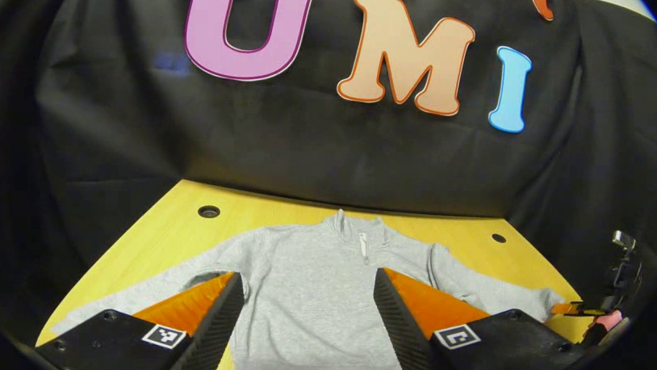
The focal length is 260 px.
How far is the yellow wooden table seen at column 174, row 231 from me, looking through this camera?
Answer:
About 44.5 cm.
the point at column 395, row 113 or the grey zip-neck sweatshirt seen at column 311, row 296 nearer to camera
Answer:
The grey zip-neck sweatshirt seen at column 311, row 296.
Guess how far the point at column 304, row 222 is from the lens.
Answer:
About 59.1 cm.
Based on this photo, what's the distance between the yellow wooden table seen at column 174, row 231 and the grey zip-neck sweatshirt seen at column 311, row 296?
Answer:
About 30.2 cm.
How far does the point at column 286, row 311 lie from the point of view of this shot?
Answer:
About 33.5 cm.
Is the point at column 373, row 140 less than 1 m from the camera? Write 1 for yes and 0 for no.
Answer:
1
